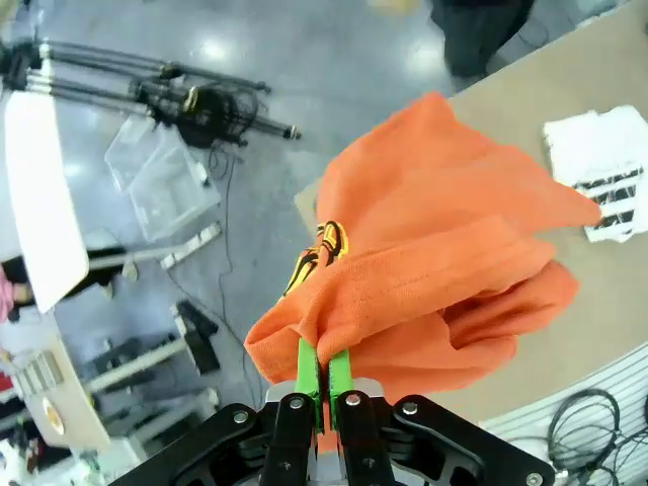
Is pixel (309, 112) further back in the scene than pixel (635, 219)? yes
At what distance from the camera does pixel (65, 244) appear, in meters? 1.14
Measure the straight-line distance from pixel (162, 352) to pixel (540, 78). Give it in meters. 2.06
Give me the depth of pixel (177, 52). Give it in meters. 1.91
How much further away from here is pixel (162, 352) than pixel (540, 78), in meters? 1.33
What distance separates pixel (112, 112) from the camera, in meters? 2.22
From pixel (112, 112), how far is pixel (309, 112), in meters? 1.60
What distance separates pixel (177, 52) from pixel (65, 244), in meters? 1.41
